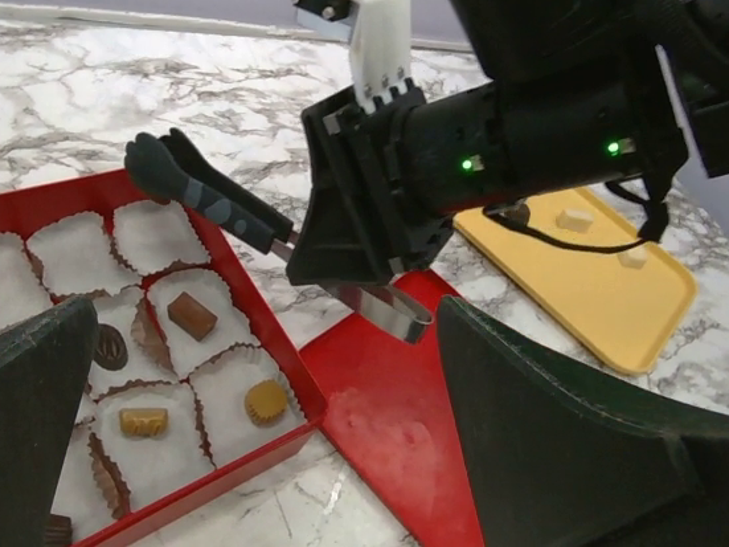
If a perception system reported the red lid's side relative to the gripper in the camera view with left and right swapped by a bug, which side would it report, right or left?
Left.
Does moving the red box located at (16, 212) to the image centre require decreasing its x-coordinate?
No.
